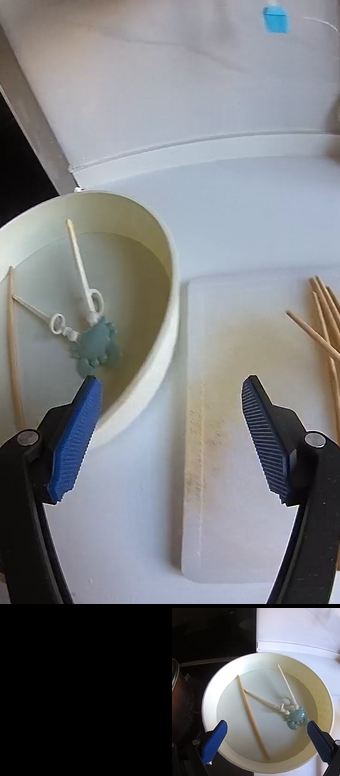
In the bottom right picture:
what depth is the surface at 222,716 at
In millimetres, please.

Its depth is about 233 millimetres.

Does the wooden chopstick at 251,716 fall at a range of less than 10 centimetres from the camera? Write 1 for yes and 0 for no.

0

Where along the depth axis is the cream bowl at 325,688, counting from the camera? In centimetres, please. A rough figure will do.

The camera is 21 centimetres from the cream bowl at 325,688.

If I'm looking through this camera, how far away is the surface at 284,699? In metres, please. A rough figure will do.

About 0.26 metres from the camera.

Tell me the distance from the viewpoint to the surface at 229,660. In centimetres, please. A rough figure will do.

I'd estimate 38 centimetres.

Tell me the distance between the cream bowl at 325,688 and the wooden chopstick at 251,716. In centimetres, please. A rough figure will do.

About 19 centimetres.

